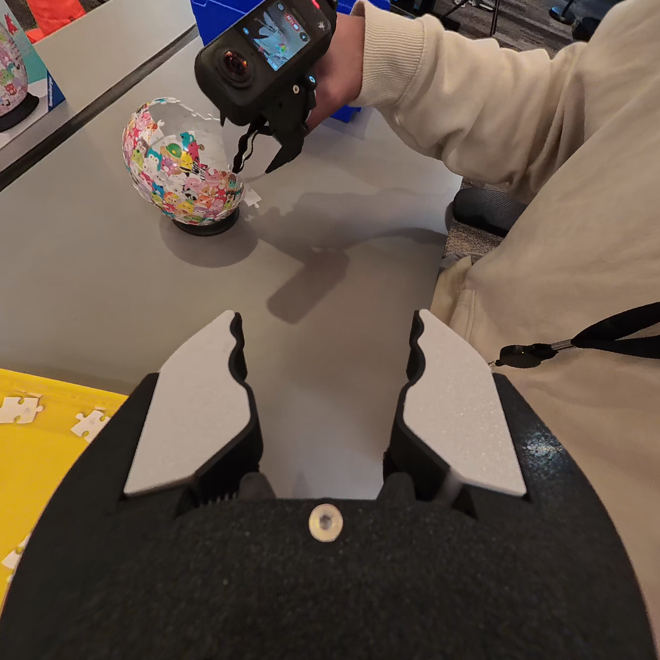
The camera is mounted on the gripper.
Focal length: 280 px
How far away does the point at 618,12 sit from the point where this was shot?
a. 50.0 cm
b. 27.2 cm
c. 91.8 cm
d. 14.8 cm
-> b
How far away does the point at 142,296 sit from the point where this was shot?
a. 33.5 cm
b. 65.8 cm
c. 17.0 cm
d. 129.3 cm
-> a
How far away does the point at 641,255 sit from the point where this was shot?
a. 21.5 cm
b. 10.6 cm
-> a
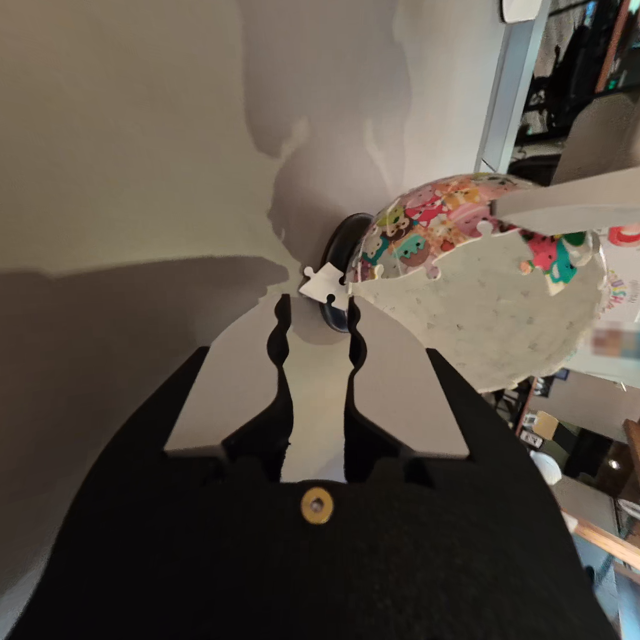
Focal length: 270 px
How far away does the point at 553,320 sit from the point where this was shot?
a. 6.8 cm
b. 11.3 cm
c. 4.1 cm
d. 18.9 cm
-> b
How far away does the point at 102,216 sit from the point where this was shot?
a. 9.0 cm
b. 18.1 cm
-> a
How far away does the point at 39,127 sit from the point where this was shot?
a. 13.9 cm
b. 4.0 cm
c. 7.5 cm
d. 25.8 cm
-> c
